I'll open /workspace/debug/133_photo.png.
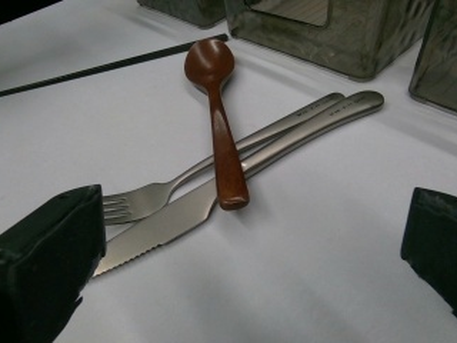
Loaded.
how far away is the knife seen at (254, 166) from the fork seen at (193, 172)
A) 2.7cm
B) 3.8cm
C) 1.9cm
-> B
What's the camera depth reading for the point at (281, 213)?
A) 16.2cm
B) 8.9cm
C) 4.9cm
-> A
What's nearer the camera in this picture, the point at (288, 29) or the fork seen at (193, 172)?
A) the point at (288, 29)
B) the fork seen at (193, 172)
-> B
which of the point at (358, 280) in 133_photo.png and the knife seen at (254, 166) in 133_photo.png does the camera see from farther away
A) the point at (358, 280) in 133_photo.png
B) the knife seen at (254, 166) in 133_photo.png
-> B
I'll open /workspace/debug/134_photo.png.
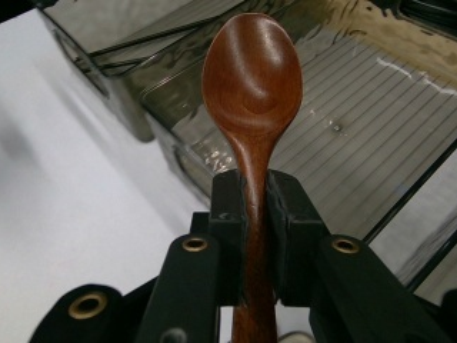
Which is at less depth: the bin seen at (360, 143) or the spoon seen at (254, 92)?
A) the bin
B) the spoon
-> B
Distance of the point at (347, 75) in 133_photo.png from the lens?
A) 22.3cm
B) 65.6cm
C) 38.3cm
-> A
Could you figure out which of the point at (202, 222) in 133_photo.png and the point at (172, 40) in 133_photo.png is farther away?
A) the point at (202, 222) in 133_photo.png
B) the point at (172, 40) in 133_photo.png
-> B
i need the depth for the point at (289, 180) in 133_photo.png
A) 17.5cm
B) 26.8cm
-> A
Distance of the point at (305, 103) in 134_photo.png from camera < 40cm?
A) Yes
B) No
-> A
